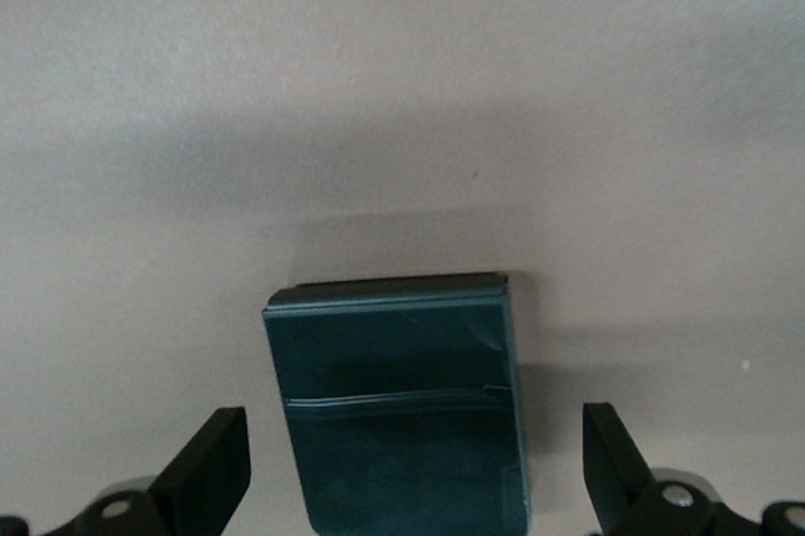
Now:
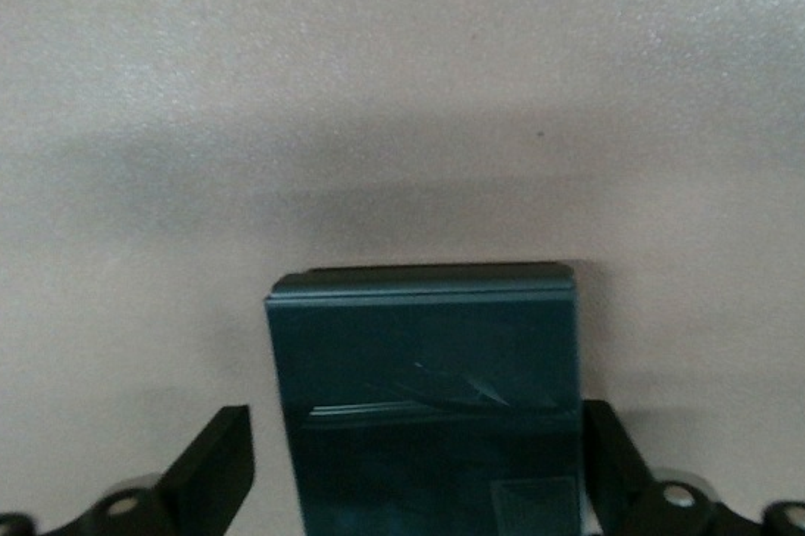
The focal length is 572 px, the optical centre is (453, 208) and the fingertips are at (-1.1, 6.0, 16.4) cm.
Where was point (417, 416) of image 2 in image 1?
[389, 407]
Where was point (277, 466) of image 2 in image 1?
[277, 443]
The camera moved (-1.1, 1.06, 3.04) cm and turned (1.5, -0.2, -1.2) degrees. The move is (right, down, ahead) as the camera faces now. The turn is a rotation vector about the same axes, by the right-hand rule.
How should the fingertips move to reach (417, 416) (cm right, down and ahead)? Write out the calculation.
Match in image 1: (389, 407)
Lens distortion: small
Without the rotation = (389, 407) rotated by (-1.5, 0.2, 1.2) degrees = (386, 422)
Disparity in x = 386 - 417 = -31 px
Pixels from centre = 386 - 453 = -67 px
Depth = (focal length * move right - pixels from centre * move ahead) / disparity = (572 * (-1.1) - (-67) * 3.04) / (-31) = (-629.2 - (-203.68)) / (-31) = -425.52 / (-31) = 13.7 cm
Right of the camera = (x - centre x) * depth / focal length = (417 - 453) * 13.7 / 572 = -0.9 cm
Down from the camera = (y - centre y) * depth / focal length = (416 - 208) * 13.7 / 572 = 5.0 cm
Offset = (right, down, depth) - fingertips = (-0.9, 5.0, 13.7) - (-1.1, 6.0, 16.4) = (0.2, -1.0, -2.7) cm
Between the fingers? maybe
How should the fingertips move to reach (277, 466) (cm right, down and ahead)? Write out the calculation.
Match in image 1: (277, 443)
Lens distortion: small
Without the rotation = (277, 443) rotated by (-1.5, 0.2, 1.2) degrees = (272, 457)
Disparity in y = 457 - 466 = -9 px, too small to triangulate
Depth: about 15.7 cm
Right of the camera = (x - centre x) * depth / focal length = (277 - 453) * 15.7 / 572 = -4.8 cm
Down from the camera = (y - centre y) * depth / focal length = (466 - 208) * 15.7 / 572 = 7.1 cm
Offset = (right, down, depth) - fingertips = (-4.8, 7.1, 15.7) - (-1.1, 6.0, 16.4) = (-3.7, 1.1, -0.7) cm
Between the fingers? maybe
